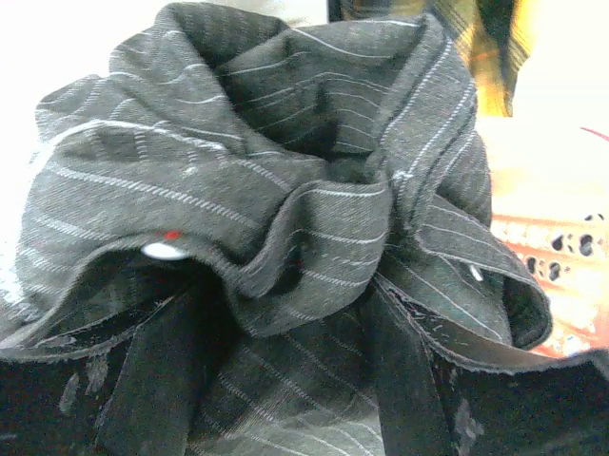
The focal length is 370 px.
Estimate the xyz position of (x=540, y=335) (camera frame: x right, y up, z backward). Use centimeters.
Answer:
(10.9, -4.8, -16.9)

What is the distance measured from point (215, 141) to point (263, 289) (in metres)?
0.041

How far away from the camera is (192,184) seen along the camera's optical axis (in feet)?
0.283

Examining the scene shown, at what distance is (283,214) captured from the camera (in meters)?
0.092

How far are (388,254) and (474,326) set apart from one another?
48 mm

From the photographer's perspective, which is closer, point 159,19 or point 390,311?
point 390,311

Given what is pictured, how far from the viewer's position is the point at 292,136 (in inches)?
5.73

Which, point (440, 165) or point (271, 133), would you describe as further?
point (271, 133)

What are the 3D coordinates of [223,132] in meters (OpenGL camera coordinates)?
(-0.022, 0.027, -0.102)

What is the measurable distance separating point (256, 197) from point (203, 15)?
0.296 feet

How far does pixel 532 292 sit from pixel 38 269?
17.9 centimetres

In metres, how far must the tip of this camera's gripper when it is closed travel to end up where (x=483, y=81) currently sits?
0.268

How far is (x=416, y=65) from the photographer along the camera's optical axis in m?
0.114

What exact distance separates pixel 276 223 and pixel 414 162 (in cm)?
4.5

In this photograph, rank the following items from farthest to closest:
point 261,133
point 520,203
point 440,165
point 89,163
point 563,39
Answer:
point 563,39 > point 520,203 > point 261,133 > point 440,165 > point 89,163

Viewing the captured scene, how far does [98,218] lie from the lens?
0.280 feet

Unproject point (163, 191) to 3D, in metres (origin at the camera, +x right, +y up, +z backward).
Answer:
(-0.032, 0.009, -0.085)

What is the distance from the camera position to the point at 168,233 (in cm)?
8.6

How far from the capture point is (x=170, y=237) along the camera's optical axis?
0.281ft

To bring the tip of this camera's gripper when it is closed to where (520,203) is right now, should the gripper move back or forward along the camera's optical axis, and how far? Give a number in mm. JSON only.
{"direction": "forward", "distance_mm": 131}

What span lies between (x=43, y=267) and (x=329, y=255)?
0.070 metres

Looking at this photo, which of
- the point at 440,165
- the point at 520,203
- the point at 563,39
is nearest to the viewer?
the point at 440,165

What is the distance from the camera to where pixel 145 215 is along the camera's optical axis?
0.085 meters

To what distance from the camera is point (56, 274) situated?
3.49 inches

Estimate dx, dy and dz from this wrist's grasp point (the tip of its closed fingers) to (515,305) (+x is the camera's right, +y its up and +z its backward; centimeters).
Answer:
(9.7, -1.6, -2.2)

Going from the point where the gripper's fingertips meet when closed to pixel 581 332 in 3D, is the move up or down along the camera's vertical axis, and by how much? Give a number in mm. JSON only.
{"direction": "down", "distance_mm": 45}
